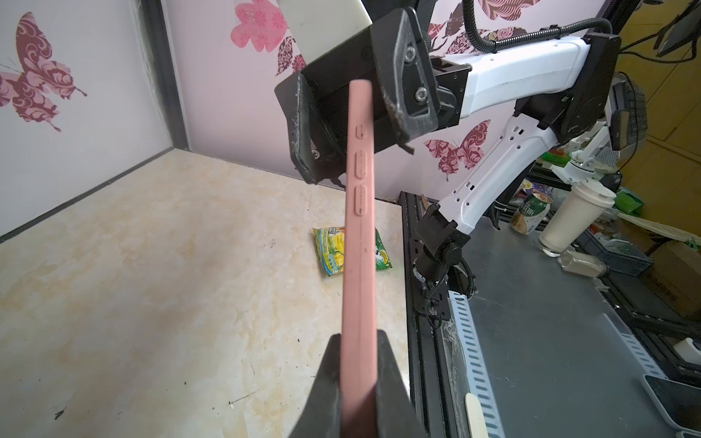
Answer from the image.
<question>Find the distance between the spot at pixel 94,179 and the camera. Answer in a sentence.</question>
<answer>From the viewpoint of this photo, the spot at pixel 94,179 is 56.9 centimetres away.</answer>
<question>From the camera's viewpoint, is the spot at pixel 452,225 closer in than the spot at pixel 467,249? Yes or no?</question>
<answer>Yes</answer>
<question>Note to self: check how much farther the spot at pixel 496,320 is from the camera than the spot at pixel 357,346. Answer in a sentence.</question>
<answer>Measured from the camera, the spot at pixel 496,320 sits behind the spot at pixel 357,346 by 41.2 centimetres.</answer>
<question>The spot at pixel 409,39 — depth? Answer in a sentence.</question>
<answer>From where the picture was taken, the spot at pixel 409,39 is about 13.1 centimetres away.</answer>
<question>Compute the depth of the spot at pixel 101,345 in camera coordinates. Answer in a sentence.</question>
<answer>The distance between the lens and the spot at pixel 101,345 is 32.7 centimetres.</answer>
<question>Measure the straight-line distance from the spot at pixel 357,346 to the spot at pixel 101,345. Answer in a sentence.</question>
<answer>In the real scene, the spot at pixel 357,346 and the spot at pixel 101,345 are separated by 44.8 centimetres, point to point.</answer>
